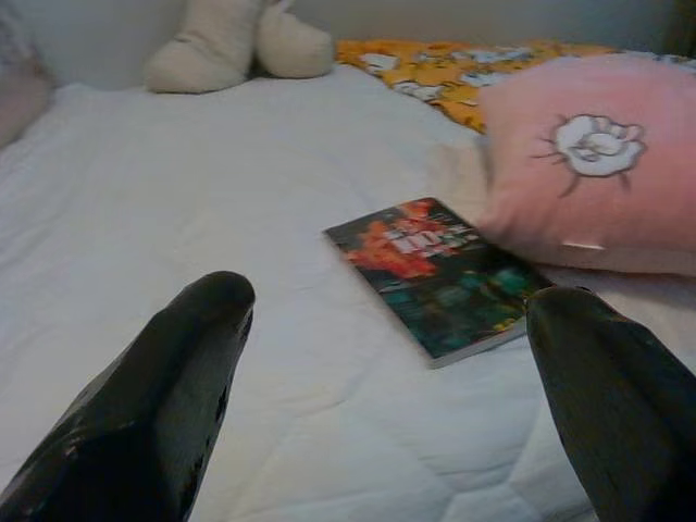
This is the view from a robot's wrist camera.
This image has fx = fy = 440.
what depth is the book at (435, 273) at 39.5 cm from the camera.
For this image, determine the depth of point (560, 216). 35.8 cm from the camera.
Let me check the distance from point (594, 448) to the book at (435, 273). It comes to 32.2 cm.
Depth reading at point (645, 338)? 7.1 cm from the camera.
Is it point (94, 107) or point (620, 388) that's farther from the camera? Probably point (94, 107).
Camera-to-point (594, 448) range? Depth: 7.6 cm.
Report the depth value at point (289, 325). The camera is 35.8 cm from point (289, 325).
what is distance of point (302, 390) to the camera 30.9 cm or so.
